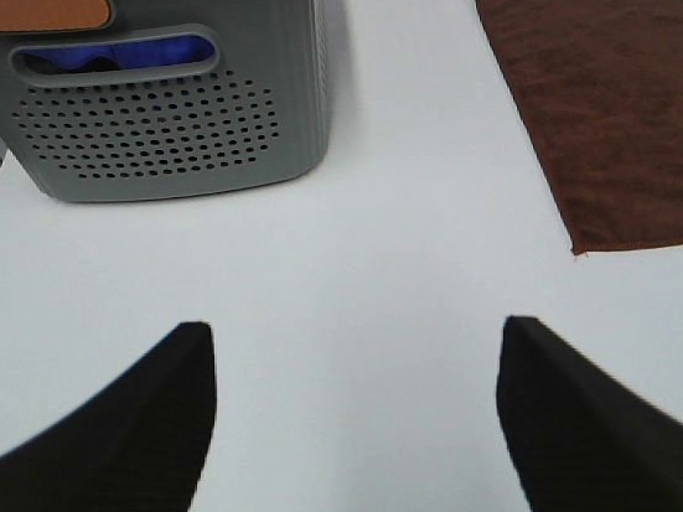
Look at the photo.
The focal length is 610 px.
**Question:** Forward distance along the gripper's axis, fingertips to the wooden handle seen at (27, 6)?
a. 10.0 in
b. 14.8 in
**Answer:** a

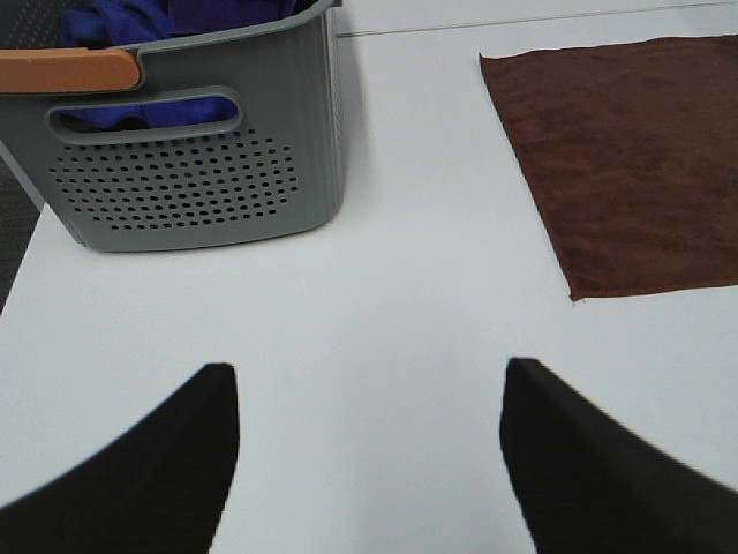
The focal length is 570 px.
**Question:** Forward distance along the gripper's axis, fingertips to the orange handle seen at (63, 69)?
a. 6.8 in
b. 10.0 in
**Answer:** b

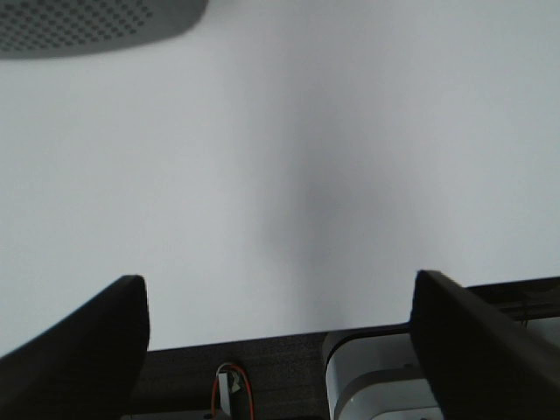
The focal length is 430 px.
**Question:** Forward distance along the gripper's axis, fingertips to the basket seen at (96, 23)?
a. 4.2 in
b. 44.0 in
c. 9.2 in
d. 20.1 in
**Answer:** c

